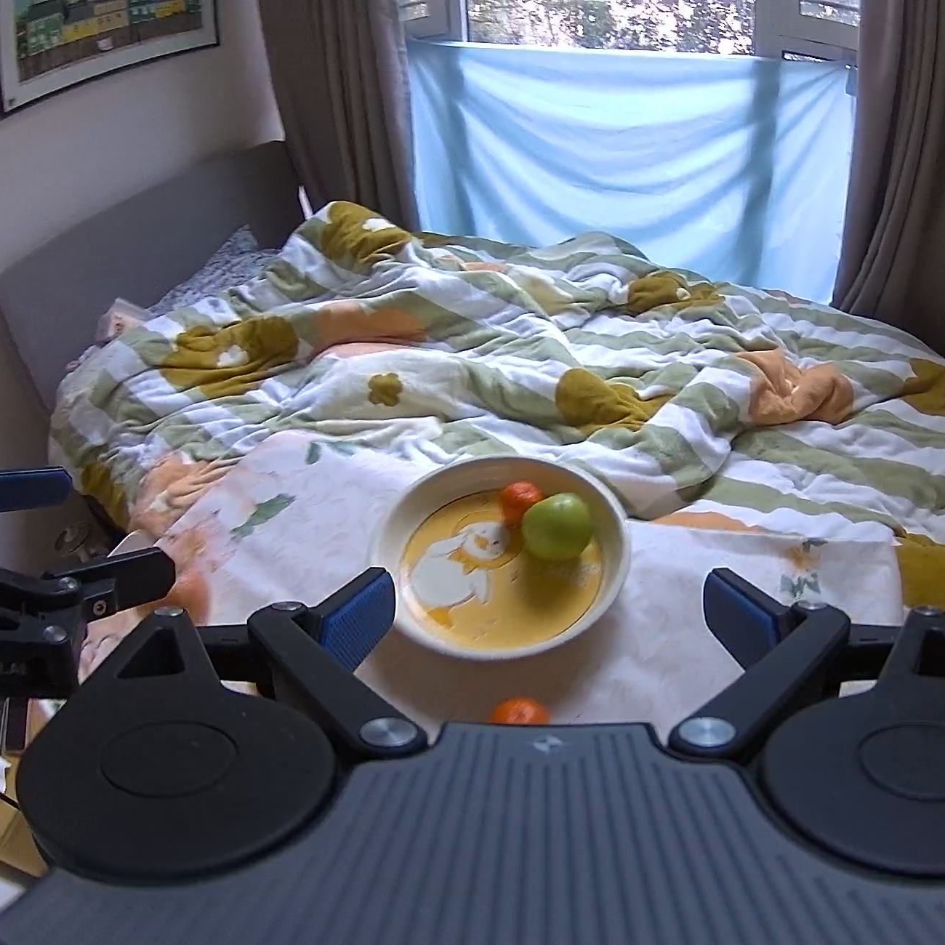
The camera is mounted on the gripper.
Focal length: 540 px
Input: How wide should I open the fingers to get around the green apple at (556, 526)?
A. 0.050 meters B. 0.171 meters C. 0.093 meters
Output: A. 0.050 meters
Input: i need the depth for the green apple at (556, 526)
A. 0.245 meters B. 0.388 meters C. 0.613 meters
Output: B. 0.388 meters
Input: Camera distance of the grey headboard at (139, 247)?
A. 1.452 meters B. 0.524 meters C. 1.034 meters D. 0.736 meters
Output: C. 1.034 meters
